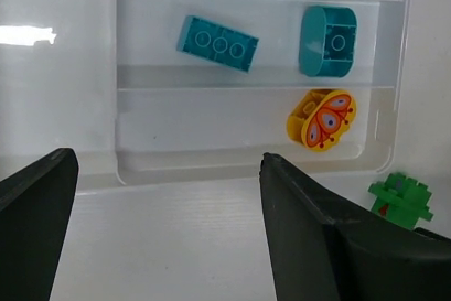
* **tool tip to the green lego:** 38 centimetres
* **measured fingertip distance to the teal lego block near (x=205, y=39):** 23 centimetres
